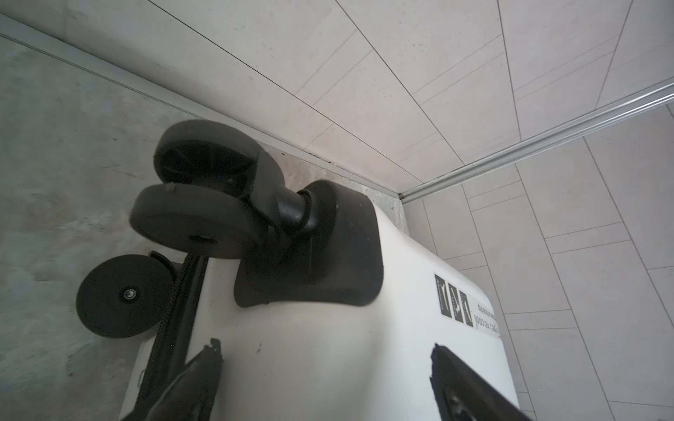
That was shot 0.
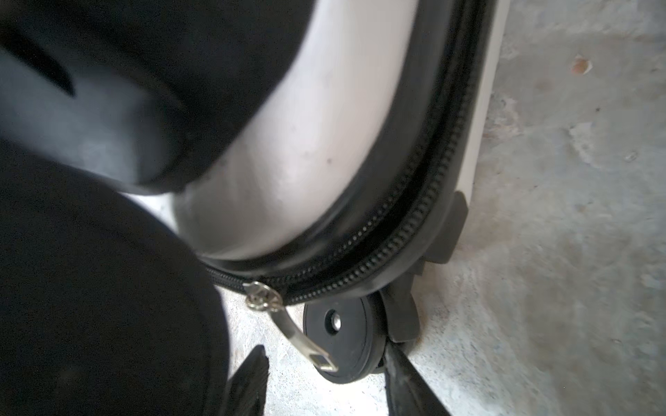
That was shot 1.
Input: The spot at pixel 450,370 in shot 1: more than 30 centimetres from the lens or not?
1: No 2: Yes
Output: 1: No
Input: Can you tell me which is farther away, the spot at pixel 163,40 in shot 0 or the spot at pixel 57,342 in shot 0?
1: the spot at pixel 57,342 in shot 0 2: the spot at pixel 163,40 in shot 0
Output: 2: the spot at pixel 163,40 in shot 0
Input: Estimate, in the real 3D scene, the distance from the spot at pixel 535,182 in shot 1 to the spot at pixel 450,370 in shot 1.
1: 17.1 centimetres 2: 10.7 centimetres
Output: 2: 10.7 centimetres
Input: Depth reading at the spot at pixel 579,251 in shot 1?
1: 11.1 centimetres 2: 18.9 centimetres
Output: 1: 11.1 centimetres
